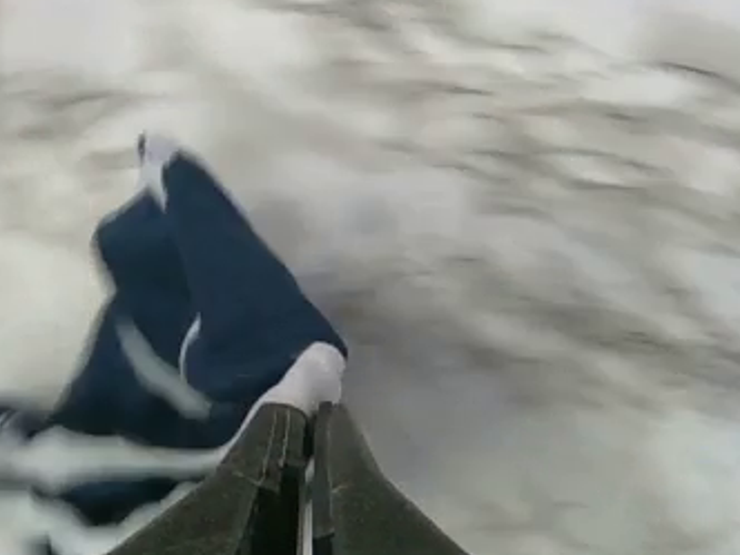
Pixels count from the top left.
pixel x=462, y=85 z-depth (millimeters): 324
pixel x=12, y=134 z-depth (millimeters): 404
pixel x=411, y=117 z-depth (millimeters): 330
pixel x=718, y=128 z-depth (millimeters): 290
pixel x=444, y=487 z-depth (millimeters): 317
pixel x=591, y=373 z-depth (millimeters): 300
